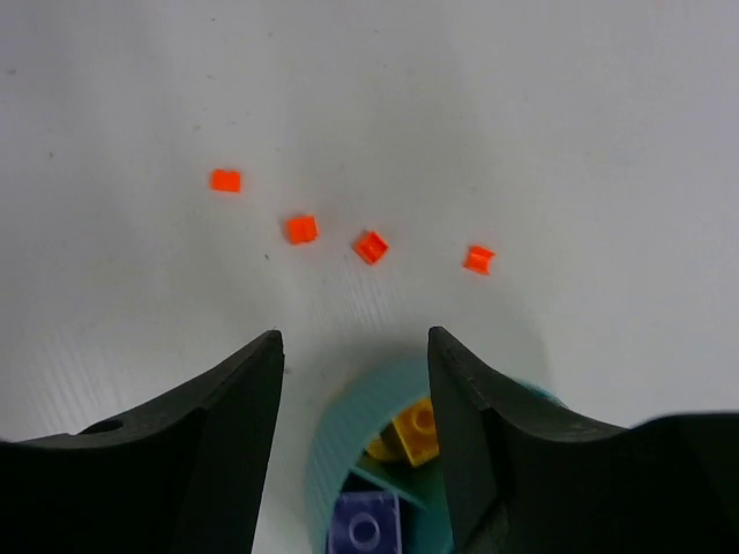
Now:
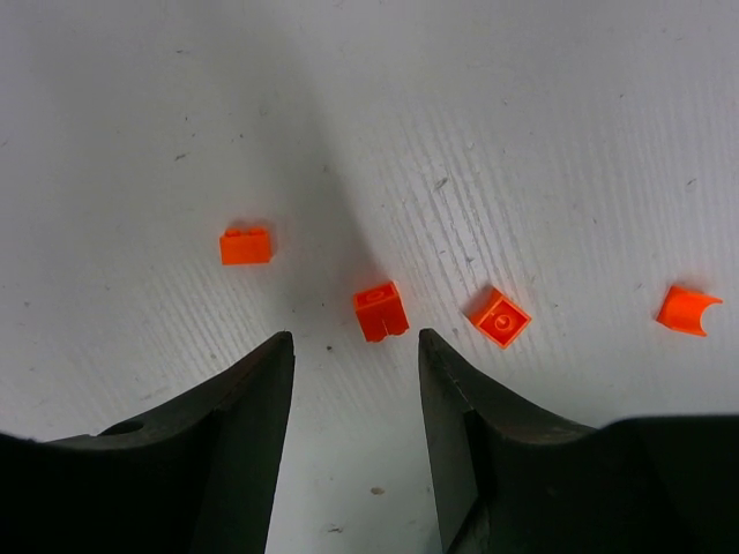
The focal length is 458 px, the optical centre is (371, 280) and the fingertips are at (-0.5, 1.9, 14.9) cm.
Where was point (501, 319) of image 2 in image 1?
[371, 244]
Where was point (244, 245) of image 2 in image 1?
[225, 179]
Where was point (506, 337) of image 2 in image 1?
[374, 259]
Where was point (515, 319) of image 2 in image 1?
[378, 244]
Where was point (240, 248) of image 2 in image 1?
[222, 181]
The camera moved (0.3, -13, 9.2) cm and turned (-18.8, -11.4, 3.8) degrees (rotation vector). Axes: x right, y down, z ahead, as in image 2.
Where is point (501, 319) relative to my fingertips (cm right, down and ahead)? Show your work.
Same point in image 1: (371, 244)
Lens distortion: small
Without the rotation = (371, 244) rotated by (18.8, 11.4, -3.8) degrees = (460, 77)
Disparity in y = 77 - 319 = -242 px
Pixels from centre = 77 - 280 = -203 px
Depth = (focal length · move down - pixels from centre · move ahead) / disparity = (458 · (-13) - (-203) · 9.2) / (-242) = (-5954 - (-1867.6)) / (-242) = -4086.4 / (-242) = 16.9 cm
Right of the camera = (x - centre x) · depth / focal length = (501 - 371) · 16.9 / 458 = 4.8 cm
Down from the camera = (y - centre y) · depth / focal length = (319 - 280) · 16.9 / 458 = 1.4 cm
From the fingertips = (right, down, depth) - fingertips = (4.8, 1.4, 16.9) - (-0.5, 1.9, 14.9) = (5.3, -0.5, 2.0) cm
Between the fingers? no
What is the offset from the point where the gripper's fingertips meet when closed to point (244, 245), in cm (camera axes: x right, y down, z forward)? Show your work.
Same point in image 1: (225, 179)
Lens distortion: small
Without the rotation = (225, 179) rotated by (18.8, 11.4, -3.8) degrees = (297, 20)
Disparity in y = 20 - 245 = -225 px
Pixels from centre = 20 - 280 = -260 px
Depth = (focal length · move down - pixels from centre · move ahead) / disparity = (458 · (-13) - (-260) · 9.2) / (-225) = (-5954 - (-2392)) / (-225) = -3562 / (-225) = 15.8 cm
Right of the camera = (x - centre x) · depth / focal length = (244 - 371) · 15.8 / 458 = -4.4 cm
Down from the camera = (y - centre y) · depth / focal length = (245 - 280) · 15.8 / 458 = -1.2 cm
From the fingertips = (right, down, depth) - fingertips = (-4.4, -1.2, 15.8) - (-0.5, 1.9, 14.9) = (-3.9, -3.1, 0.9) cm
Between the fingers? no
